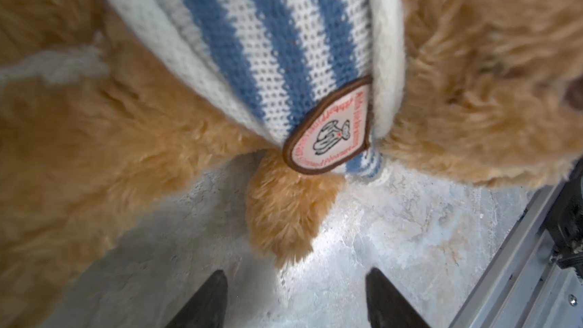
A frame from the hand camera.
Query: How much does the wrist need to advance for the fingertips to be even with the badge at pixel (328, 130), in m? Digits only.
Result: 0.011
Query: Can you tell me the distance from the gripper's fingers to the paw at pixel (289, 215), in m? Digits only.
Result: 0.025
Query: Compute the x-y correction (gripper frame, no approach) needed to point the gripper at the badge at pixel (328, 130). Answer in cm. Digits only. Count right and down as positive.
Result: 1.2, -5.8
